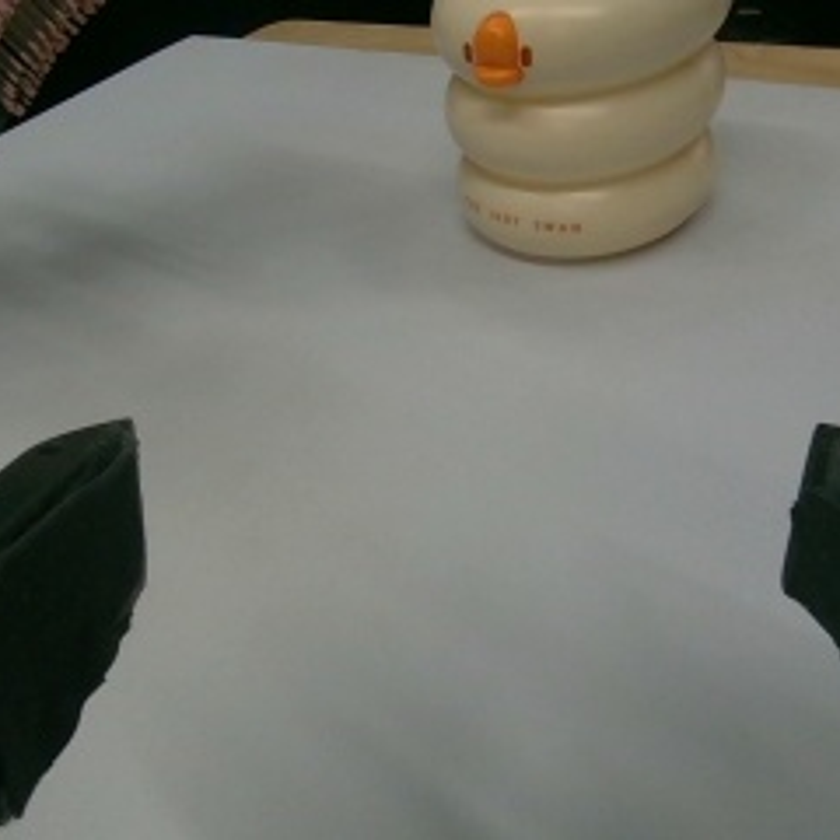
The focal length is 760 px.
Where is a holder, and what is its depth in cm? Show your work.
Position in the image: (582, 134)
Endpoints: (453, 131), (708, 131)
Span in the image = 708 - 453 = 255 px
Real span: about 9.0 cm
Distance from the camera = focal length * real span / span in the image = 760 * 9.0 / 255 = 26.8 cm
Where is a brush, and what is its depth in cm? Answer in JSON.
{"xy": [5, 43], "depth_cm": 24.9}
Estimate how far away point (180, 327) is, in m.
0.319
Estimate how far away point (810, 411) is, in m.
0.218
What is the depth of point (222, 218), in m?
0.384
